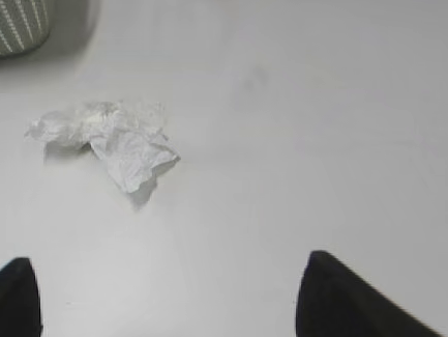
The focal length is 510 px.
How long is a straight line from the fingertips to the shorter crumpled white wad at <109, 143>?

26 cm

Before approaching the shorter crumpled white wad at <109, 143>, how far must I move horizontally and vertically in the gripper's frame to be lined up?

4 cm to the left, then 5 cm down

